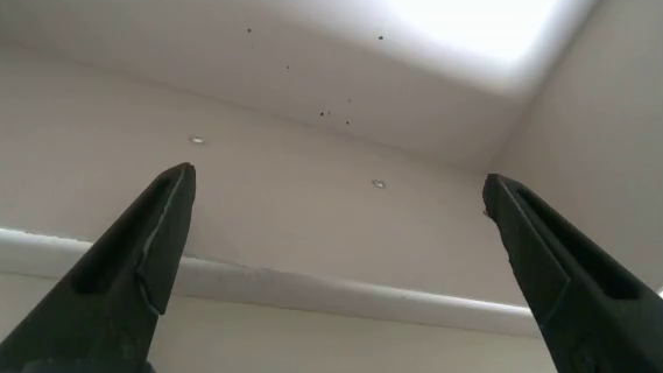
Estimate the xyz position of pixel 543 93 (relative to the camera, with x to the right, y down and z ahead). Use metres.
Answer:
(0.137, -0.060, 0.252)

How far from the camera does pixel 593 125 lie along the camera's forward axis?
216 millimetres

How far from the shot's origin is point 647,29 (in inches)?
7.97

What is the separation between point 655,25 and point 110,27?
280 mm

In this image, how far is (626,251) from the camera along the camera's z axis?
186 millimetres

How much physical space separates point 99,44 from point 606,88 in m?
0.28

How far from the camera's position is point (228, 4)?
7.92 inches

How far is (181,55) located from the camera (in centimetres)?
20.9

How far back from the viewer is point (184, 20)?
0.20 meters

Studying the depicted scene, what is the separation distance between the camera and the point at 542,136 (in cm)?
24.6

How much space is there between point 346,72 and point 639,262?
0.18m

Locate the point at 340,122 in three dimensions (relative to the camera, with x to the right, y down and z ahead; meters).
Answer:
(0.006, -0.041, 0.248)

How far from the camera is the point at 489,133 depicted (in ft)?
0.89

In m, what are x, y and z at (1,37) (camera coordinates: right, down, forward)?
(-0.171, -0.077, 0.189)

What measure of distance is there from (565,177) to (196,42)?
0.22 meters

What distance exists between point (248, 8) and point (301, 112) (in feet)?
0.22

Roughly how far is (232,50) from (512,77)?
0.580 feet

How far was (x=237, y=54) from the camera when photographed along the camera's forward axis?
21.4cm
